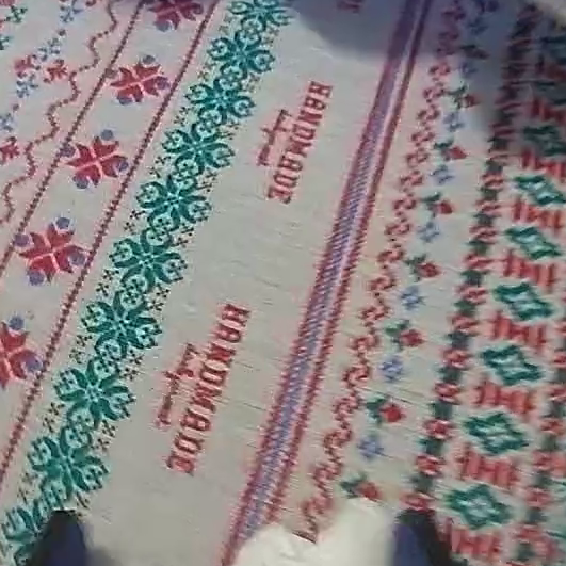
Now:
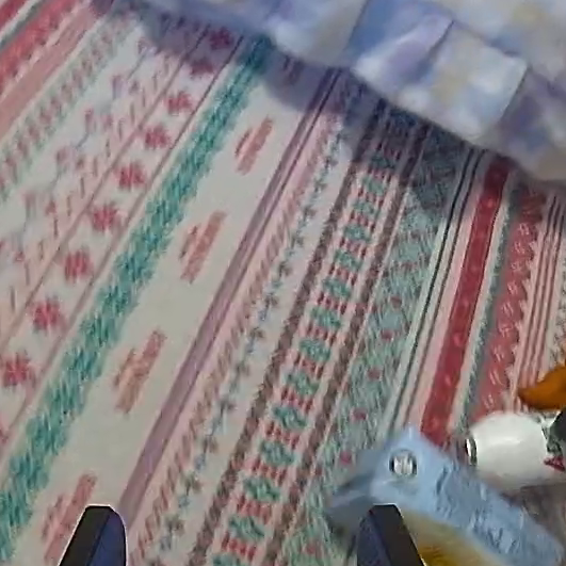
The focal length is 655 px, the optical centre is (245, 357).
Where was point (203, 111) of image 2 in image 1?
[186, 87]
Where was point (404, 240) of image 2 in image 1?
out of view
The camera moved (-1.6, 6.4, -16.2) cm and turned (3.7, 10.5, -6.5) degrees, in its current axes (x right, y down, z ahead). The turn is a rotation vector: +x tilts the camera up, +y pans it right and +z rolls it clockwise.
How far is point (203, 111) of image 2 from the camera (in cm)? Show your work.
Same point in image 1: (186, 87)
Lens distortion: too large to triangulate
Depth ≈ 32.5 cm
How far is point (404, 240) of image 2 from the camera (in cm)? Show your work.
Same point in image 1: out of view, so can't triangulate
Depth ≈ 33.0 cm
